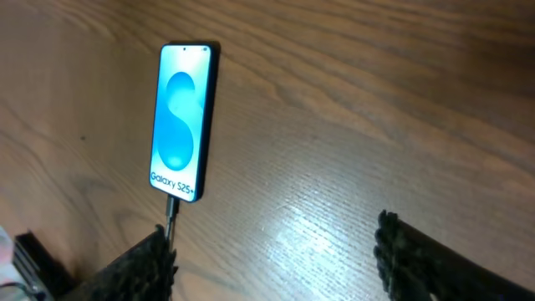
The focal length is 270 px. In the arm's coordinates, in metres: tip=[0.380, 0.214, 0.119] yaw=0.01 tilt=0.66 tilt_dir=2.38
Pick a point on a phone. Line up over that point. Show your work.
Phone: pixel (188, 58)
Spot straight below the gripper: (346, 197)
Offset right in the picture ≈ -0.148 m
Offset up in the picture ≈ 0.124 m
Picture right, in the arm's axes = (cos(yaw), sin(yaw)) = (cos(0.01), sin(0.01)) = (1.000, 0.010)
Picture up, in the arm's axes = (-sin(yaw), cos(yaw)) = (-0.010, 1.000)
Move = offset right * picture right + offset up * picture up = -0.148 * (1.000, 0.010) + 0.124 * (-0.010, 1.000) = (-0.149, 0.123) m
New position = tip + move = (0.380, 0.214) + (-0.149, 0.123) = (0.231, 0.337) m
Length of the move = sqrt((-0.149)^2 + 0.123^2) = 0.193 m
Lined up to begin with (within 0.02 m)? 0.193 >= 0.02, so no
